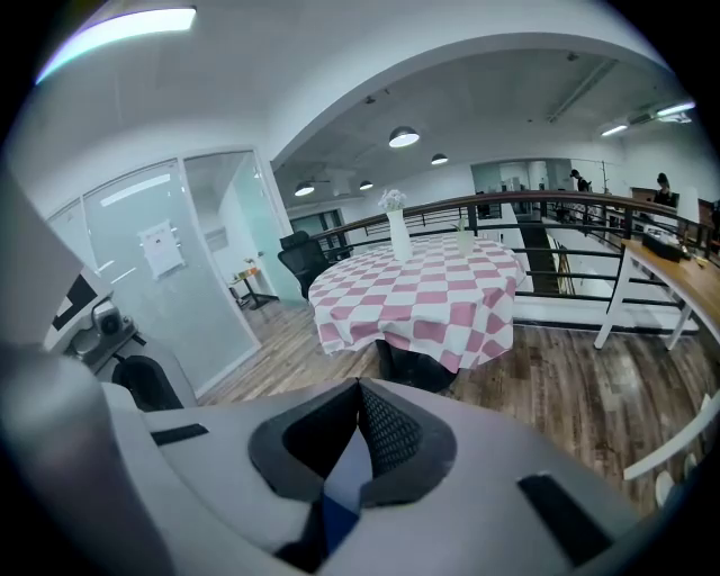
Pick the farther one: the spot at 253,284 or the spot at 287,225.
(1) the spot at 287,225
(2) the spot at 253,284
2
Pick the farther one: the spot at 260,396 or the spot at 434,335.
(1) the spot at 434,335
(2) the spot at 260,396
2
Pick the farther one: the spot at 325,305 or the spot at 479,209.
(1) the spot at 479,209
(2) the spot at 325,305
1
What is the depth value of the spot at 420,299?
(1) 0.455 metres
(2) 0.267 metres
1
